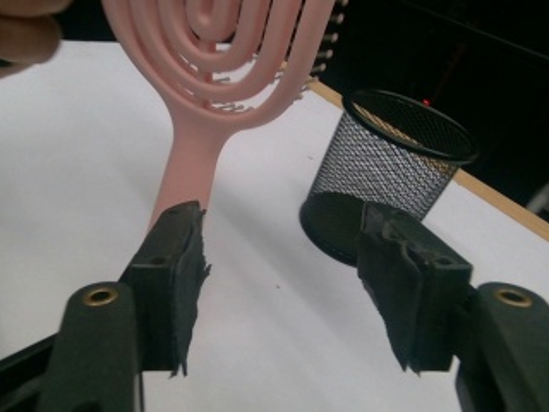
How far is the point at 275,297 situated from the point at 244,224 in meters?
0.07

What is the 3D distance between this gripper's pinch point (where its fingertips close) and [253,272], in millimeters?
129

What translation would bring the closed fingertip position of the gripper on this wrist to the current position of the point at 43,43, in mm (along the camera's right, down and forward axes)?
(-90, -69, 25)

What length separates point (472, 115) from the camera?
1.70 m

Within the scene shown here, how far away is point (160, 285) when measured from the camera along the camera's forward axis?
0.07 metres

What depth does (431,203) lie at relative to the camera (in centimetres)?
25.1

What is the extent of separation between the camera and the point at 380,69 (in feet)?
5.21

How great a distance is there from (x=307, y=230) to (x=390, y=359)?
0.10 m

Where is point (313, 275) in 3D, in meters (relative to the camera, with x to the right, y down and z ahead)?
(0.025, 0.046, 0.248)

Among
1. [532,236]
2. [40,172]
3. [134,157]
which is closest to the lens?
[40,172]

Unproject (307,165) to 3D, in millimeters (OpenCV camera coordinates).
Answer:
(32, -39, 363)

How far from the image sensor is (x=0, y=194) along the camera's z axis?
0.731ft

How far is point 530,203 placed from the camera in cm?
153.2

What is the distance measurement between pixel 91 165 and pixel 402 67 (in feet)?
4.99

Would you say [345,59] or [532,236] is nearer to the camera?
[532,236]

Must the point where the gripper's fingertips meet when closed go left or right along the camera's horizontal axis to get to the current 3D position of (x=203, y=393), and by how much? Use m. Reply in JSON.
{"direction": "left", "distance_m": 0.034}

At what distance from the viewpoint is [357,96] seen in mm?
258

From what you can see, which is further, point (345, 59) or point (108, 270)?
point (345, 59)

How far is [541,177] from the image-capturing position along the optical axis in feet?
4.93

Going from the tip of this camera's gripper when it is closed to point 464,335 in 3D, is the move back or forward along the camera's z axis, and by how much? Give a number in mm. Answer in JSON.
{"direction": "back", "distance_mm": 43}

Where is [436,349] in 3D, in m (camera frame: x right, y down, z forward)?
(0.032, 0.028, 0.076)

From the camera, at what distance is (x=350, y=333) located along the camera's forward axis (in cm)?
22.0

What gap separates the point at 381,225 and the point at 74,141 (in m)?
0.28

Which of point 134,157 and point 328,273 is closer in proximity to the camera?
point 328,273

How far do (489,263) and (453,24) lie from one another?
1.04 metres

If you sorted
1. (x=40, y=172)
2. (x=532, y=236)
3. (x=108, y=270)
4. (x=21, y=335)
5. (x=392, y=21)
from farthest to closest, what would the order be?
(x=392, y=21) → (x=532, y=236) → (x=40, y=172) → (x=108, y=270) → (x=21, y=335)
